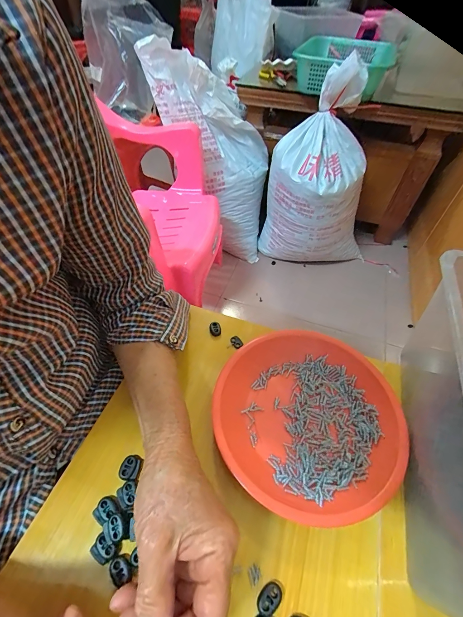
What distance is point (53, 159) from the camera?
171 mm

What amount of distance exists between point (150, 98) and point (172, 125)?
23.4 centimetres

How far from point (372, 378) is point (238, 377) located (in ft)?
0.500

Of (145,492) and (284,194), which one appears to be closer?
(145,492)

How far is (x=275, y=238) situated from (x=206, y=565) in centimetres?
101.0

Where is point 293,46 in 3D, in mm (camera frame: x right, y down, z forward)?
(235, -987, 1089)

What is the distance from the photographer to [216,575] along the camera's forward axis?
0.184 metres

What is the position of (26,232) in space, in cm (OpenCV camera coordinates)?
(-12.7, -4.7, 17.9)

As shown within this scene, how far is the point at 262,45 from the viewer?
103.5 cm

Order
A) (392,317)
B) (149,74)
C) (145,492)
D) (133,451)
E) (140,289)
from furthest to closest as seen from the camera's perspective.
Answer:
(392,317), (149,74), (140,289), (133,451), (145,492)

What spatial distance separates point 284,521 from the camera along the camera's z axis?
266 millimetres

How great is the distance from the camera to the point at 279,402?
32.9 cm

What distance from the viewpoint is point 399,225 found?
3.786ft

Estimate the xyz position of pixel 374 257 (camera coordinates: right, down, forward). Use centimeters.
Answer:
(63.4, -22.8, 128.3)

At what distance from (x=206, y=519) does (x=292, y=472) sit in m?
0.117

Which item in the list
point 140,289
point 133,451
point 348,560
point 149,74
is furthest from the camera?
point 149,74

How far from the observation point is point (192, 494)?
0.207 m

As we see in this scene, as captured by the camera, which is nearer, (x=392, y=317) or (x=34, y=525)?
(x=34, y=525)

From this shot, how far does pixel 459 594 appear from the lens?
224mm

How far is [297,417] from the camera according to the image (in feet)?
1.040

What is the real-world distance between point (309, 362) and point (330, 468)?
116 mm

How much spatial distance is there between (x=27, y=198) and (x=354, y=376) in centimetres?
34.5
